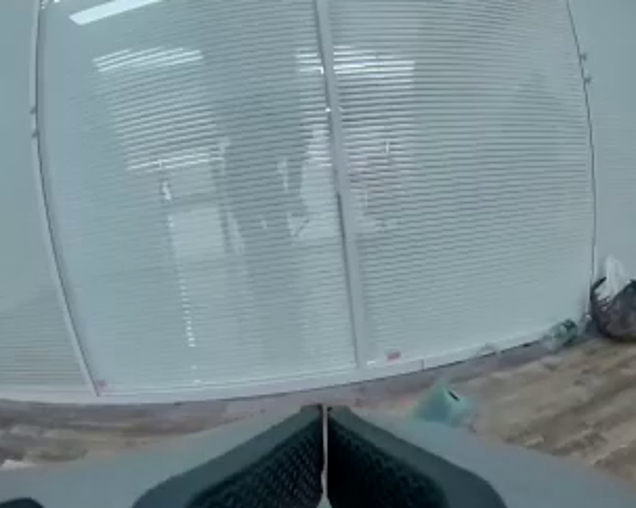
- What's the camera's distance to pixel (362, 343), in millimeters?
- 1091 millimeters.
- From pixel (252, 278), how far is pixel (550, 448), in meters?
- 1.002 meters.
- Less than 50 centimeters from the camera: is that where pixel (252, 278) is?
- No.
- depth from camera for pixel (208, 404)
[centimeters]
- 102.5 centimeters.
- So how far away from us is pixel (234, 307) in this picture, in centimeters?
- 104.0 centimeters.
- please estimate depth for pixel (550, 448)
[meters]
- 0.635 meters.
